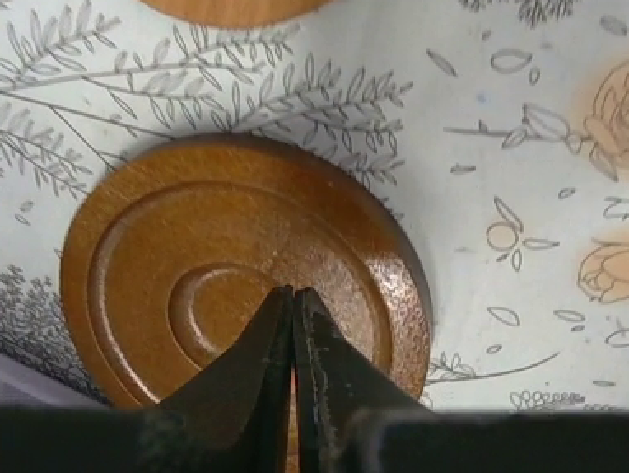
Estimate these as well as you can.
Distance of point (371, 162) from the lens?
Roughly 16.3cm.
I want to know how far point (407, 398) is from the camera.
Roughly 8.3cm.
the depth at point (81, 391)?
Roughly 22.2cm.
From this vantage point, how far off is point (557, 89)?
Roughly 14.5cm.
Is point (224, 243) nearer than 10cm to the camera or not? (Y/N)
N.
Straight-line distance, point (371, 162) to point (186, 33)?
Roughly 5.6cm.
